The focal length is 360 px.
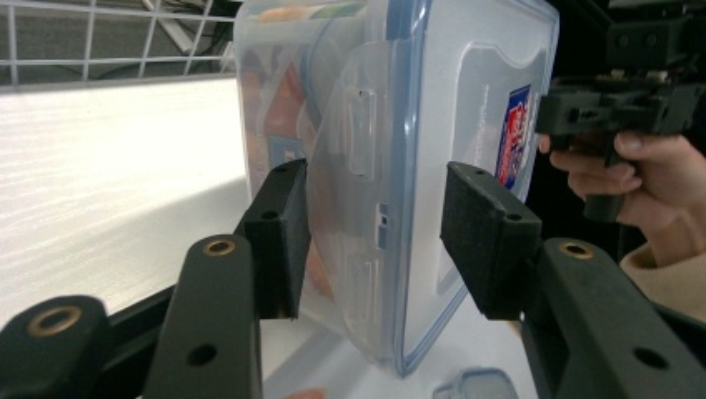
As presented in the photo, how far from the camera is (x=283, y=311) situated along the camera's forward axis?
89 mm

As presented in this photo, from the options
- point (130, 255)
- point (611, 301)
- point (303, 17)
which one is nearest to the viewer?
point (611, 301)

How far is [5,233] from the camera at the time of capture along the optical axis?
278mm

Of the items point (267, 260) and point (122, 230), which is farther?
point (122, 230)

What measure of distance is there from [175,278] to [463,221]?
0.295 meters

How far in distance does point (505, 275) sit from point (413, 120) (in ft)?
0.175

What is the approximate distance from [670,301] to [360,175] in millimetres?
328

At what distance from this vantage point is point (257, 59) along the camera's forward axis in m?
0.149

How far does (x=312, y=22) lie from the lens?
0.128 metres

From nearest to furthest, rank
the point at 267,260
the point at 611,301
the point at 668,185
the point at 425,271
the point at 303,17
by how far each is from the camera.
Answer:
the point at 611,301, the point at 267,260, the point at 303,17, the point at 425,271, the point at 668,185

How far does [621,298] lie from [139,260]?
1.125 ft

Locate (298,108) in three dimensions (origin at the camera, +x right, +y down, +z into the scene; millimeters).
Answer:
(-21, -36, 141)

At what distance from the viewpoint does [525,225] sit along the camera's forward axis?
0.081 metres

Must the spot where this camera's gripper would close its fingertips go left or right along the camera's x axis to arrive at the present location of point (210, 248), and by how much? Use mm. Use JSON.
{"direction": "left", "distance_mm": 35}

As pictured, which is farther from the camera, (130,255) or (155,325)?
(130,255)

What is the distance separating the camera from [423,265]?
154 mm

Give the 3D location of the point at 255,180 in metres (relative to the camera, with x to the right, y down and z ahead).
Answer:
(-0.046, -0.009, 0.171)

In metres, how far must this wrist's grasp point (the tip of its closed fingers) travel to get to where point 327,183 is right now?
0.034

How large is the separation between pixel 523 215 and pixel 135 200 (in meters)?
0.365

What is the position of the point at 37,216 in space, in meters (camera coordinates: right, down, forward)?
(-0.261, 0.014, 0.296)

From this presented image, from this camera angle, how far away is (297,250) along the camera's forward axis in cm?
9.5

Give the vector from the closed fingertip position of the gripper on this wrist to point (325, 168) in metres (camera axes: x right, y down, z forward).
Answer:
(-0.015, -0.007, 0.029)

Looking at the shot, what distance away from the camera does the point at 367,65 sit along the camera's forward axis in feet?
0.359

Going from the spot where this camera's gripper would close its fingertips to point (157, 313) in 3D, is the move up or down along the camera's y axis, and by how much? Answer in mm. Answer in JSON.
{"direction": "down", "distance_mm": 28}

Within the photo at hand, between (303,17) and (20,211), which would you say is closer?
(303,17)

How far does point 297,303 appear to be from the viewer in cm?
9.2

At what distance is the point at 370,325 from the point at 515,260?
0.278ft
